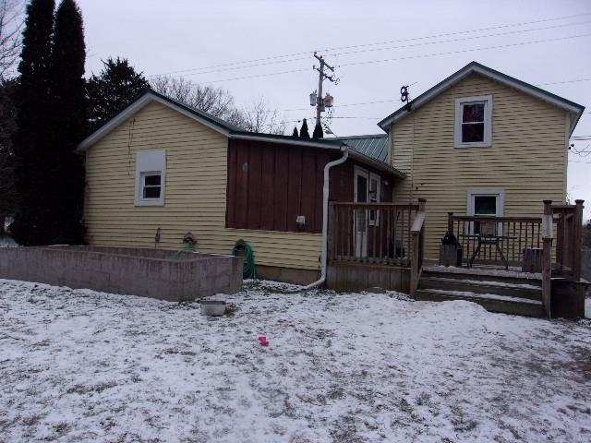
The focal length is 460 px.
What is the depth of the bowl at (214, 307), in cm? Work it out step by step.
Endpoints: (200, 308), (226, 308)
Actual size: about 35.6 cm
Size in pixels = 226 - 200 = 26 px
Depth = focal length * actual size / size in pixels = 460 * 35.6 / 26 = 629.8 cm
